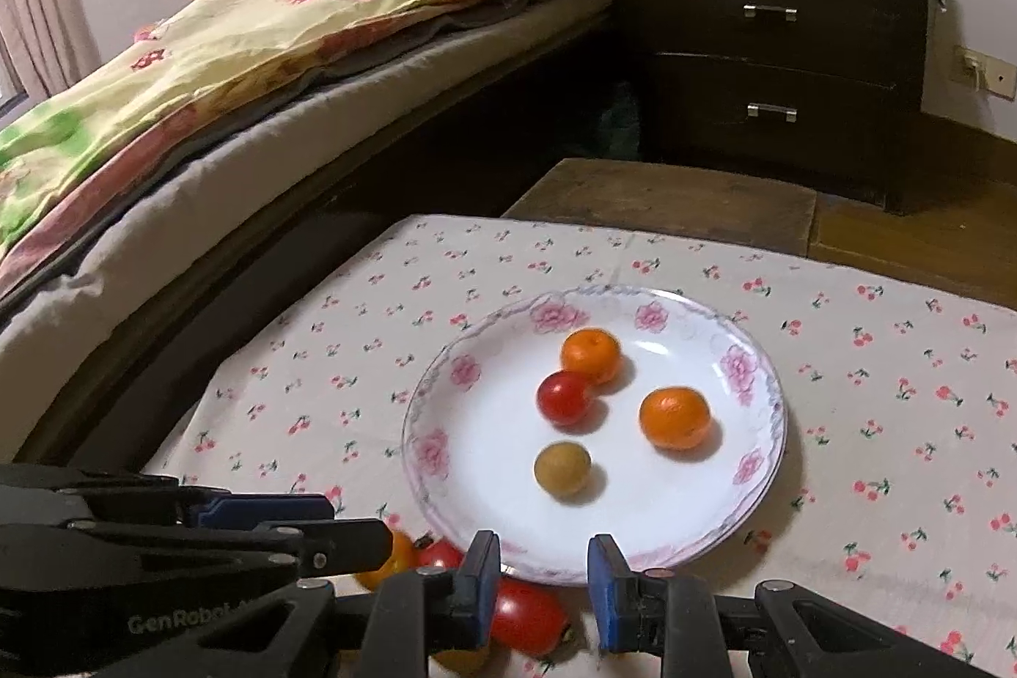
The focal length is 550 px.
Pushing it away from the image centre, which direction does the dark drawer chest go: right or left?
right
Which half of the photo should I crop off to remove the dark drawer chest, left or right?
right
